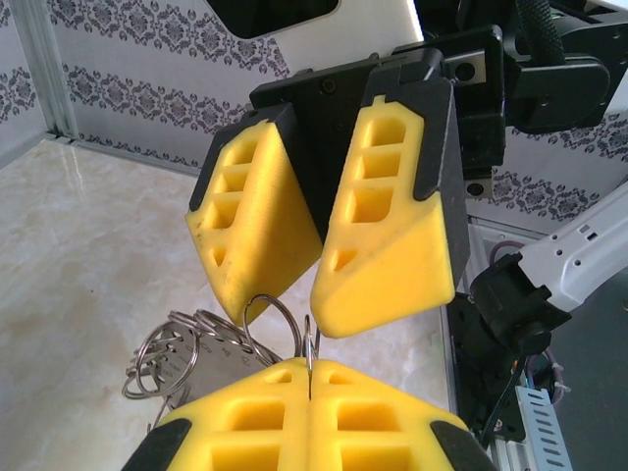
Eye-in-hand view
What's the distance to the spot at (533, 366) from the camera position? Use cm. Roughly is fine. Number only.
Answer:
50
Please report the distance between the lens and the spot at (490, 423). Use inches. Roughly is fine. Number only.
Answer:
16
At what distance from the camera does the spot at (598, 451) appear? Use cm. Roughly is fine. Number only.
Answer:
42
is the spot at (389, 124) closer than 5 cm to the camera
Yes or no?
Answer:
no
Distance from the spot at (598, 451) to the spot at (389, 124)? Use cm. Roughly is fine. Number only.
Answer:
51
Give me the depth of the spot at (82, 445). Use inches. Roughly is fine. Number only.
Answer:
14
